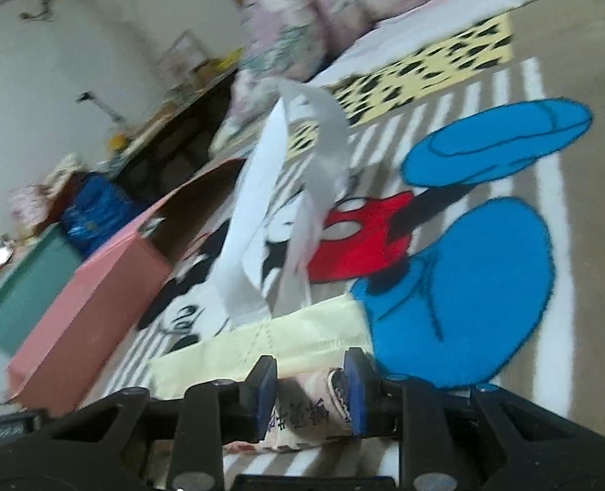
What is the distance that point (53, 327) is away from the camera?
618mm

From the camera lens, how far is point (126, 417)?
74 mm

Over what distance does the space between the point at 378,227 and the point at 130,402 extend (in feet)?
0.525

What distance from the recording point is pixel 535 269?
0.123m

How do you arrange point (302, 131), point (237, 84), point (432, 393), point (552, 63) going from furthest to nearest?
point (237, 84)
point (302, 131)
point (552, 63)
point (432, 393)

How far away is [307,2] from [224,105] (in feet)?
4.776

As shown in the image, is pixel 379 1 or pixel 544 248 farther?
pixel 379 1

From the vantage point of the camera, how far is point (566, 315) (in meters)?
0.102

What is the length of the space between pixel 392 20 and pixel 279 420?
0.975m

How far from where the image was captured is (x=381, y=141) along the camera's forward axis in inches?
11.94

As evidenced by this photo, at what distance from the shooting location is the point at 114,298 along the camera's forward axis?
38.8cm

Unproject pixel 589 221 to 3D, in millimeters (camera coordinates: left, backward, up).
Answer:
(-100, -117, 10)

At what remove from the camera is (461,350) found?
12.2cm

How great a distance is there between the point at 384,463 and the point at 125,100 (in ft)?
7.904

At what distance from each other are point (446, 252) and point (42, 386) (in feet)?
1.209

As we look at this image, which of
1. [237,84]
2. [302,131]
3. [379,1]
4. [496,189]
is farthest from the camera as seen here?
[237,84]

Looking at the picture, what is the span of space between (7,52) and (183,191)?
2109 mm

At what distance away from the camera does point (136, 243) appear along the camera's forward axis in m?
0.419

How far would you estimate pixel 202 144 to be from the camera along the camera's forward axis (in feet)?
7.828

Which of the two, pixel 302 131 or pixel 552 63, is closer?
pixel 552 63

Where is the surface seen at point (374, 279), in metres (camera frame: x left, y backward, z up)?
(-0.033, -0.184, -0.015)

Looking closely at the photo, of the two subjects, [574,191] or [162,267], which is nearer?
[574,191]

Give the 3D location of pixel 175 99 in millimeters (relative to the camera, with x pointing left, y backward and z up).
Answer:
(735, -2186, 853)
